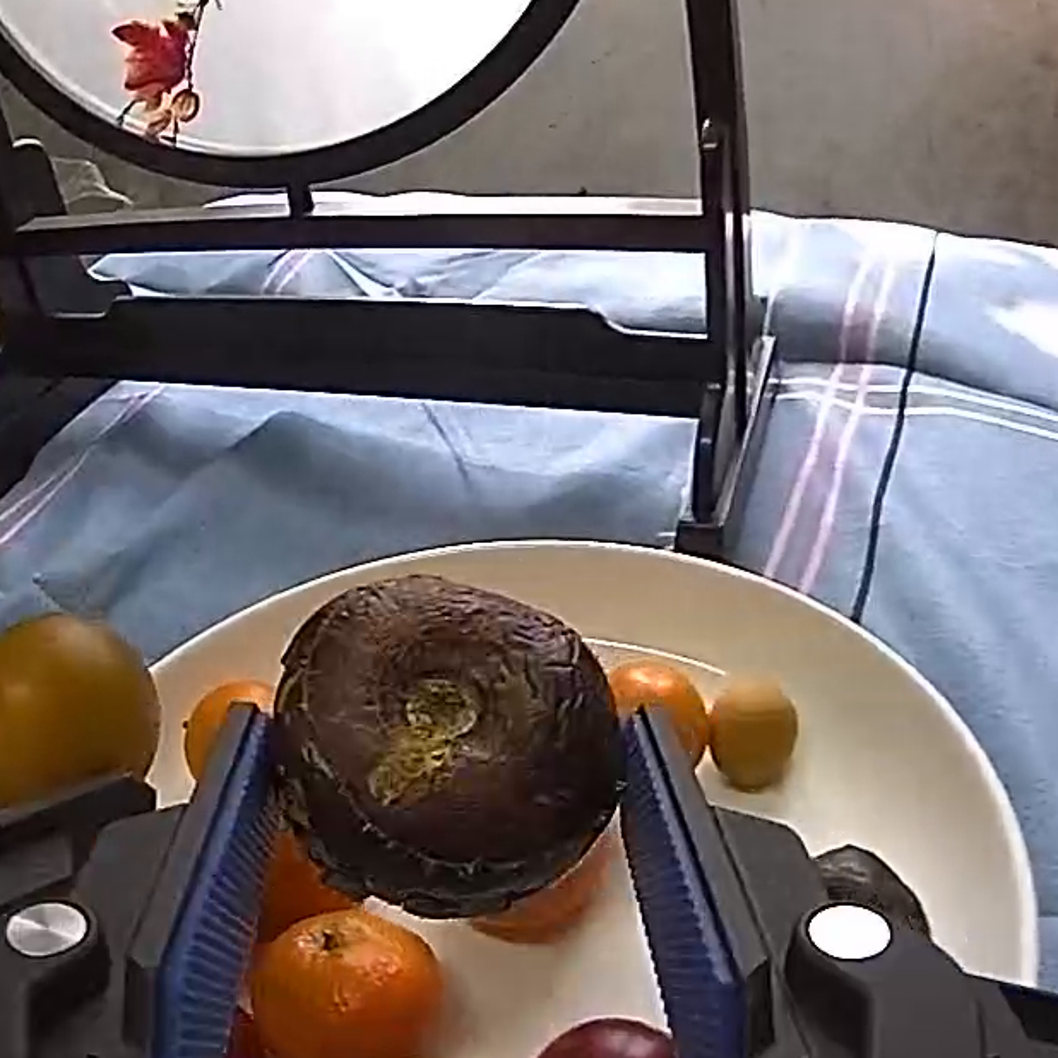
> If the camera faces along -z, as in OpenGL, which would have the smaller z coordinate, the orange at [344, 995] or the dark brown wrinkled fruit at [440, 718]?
The orange
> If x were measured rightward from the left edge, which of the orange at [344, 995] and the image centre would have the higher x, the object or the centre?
The centre
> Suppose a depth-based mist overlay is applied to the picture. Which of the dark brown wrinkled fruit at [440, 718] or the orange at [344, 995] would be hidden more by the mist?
The orange
